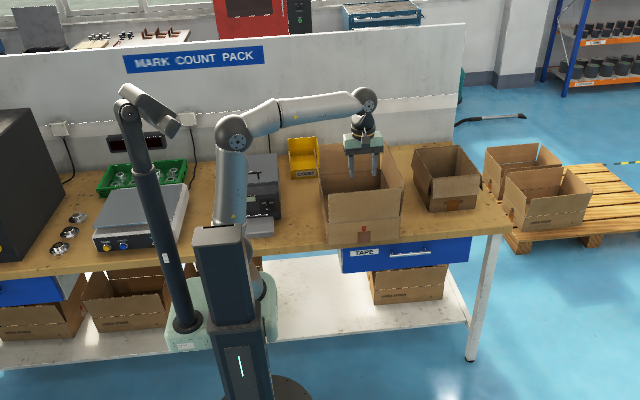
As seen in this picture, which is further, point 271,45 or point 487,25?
point 487,25

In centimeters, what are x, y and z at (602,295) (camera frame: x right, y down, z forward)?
(156.4, 52.9, 259.1)

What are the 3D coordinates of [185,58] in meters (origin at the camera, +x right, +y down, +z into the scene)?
(-0.583, -0.614, 2.030)

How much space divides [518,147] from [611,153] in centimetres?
117.2

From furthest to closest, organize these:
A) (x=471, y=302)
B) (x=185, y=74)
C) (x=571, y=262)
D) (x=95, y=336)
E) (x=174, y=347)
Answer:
(x=571, y=262) > (x=471, y=302) > (x=95, y=336) > (x=185, y=74) > (x=174, y=347)

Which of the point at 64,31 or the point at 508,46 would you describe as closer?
the point at 64,31

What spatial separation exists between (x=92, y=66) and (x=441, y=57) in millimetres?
1538

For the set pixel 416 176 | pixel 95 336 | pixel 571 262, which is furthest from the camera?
pixel 571 262

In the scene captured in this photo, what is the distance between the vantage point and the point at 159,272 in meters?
2.43

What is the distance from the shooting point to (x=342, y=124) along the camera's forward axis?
2.27m

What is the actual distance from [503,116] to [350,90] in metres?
2.86

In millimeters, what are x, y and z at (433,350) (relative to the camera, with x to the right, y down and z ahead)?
(567, 752, 2339)

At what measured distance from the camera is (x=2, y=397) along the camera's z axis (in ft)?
7.31

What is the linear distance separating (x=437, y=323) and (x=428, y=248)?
580 millimetres

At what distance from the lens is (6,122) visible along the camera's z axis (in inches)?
69.01

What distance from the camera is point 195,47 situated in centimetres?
200.9

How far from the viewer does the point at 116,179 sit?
7.125 ft

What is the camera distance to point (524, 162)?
337.6 centimetres

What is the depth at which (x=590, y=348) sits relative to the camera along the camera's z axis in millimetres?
2306

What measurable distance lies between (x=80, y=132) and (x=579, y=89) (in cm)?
495.7

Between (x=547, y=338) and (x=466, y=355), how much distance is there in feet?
1.49

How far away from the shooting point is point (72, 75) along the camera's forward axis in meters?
2.03
